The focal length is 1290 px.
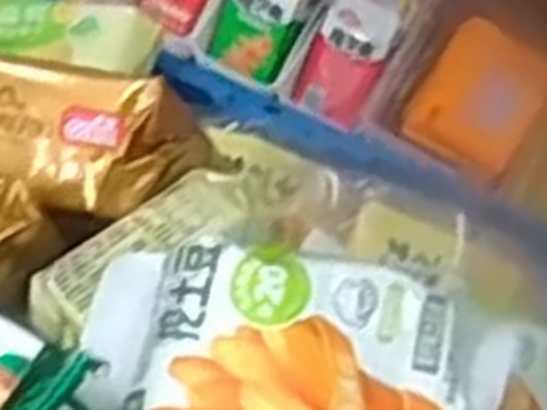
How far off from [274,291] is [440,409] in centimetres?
7.7

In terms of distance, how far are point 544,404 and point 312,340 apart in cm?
15.4

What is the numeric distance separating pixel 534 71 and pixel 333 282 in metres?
0.822

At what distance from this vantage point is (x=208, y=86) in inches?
27.56

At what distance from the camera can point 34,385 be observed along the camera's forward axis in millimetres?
453

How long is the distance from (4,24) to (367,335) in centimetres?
29.6

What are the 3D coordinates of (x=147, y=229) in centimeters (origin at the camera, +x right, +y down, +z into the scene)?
(-5.4, 1.0, 56.0)

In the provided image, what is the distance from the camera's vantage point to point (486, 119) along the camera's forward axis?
124.2 centimetres

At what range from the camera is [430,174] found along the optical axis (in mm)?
1207

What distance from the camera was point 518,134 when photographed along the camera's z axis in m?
1.235

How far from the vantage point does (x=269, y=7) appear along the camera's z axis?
126.8 centimetres

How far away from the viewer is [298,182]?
0.675 meters

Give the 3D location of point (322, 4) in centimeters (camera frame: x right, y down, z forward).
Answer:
(4.9, -20.0, 127.3)

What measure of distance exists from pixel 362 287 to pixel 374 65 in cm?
79.7

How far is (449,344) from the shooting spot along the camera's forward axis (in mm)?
503

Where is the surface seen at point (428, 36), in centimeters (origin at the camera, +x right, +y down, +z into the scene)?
(15.6, -16.9, 128.6)

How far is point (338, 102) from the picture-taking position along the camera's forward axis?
4.224 ft
